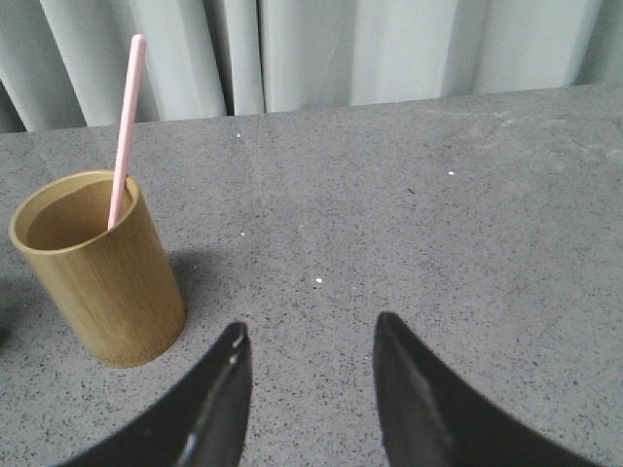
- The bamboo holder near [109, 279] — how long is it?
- Approximately 5.8 in
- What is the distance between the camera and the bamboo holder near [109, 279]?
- Approximately 11.9 in
